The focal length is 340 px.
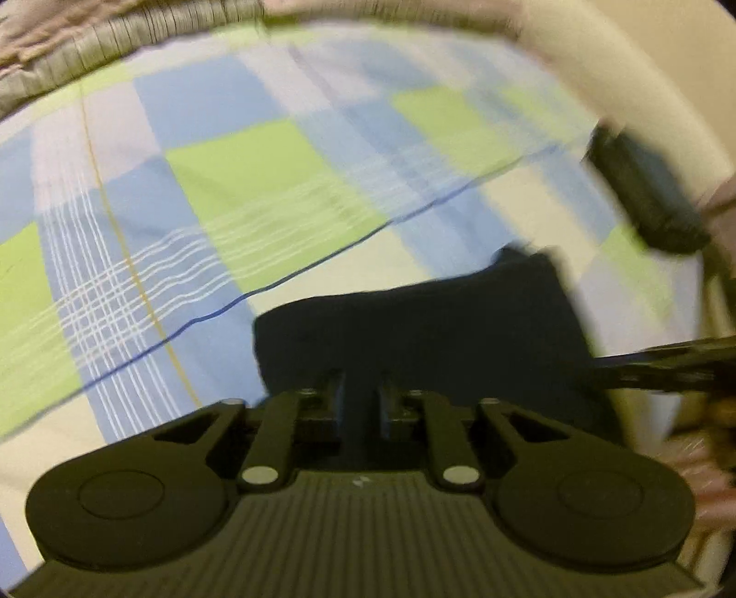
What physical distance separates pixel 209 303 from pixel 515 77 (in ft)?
2.495

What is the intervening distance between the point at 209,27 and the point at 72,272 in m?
0.429

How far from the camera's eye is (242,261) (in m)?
0.252

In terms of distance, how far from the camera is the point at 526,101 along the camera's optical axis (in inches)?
21.23

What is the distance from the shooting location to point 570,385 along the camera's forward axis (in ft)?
0.872

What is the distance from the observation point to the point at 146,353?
0.204 meters

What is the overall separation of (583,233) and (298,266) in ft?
1.316

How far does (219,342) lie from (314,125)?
0.252 metres

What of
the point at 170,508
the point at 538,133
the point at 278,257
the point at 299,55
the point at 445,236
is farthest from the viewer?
the point at 538,133

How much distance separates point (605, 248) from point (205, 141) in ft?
1.784

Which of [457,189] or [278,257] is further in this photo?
[457,189]

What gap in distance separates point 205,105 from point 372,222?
24.1cm

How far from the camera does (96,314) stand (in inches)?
7.89

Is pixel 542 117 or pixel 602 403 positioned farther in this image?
pixel 542 117

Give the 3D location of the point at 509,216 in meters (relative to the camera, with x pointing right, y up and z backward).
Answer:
(0.169, 0.100, -0.366)

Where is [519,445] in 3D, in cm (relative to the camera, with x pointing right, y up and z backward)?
(3.6, -3.3, -6.8)

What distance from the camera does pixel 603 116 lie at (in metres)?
0.667

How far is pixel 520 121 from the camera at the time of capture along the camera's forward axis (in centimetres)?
49.1

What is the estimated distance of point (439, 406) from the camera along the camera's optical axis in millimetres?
96

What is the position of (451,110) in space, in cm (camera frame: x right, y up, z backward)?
(12.6, 27.9, -42.9)

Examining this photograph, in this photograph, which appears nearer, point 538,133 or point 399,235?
point 399,235

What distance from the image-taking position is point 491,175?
0.389 meters

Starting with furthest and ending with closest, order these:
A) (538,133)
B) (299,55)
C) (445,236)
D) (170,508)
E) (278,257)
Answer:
1. (538,133)
2. (299,55)
3. (445,236)
4. (278,257)
5. (170,508)
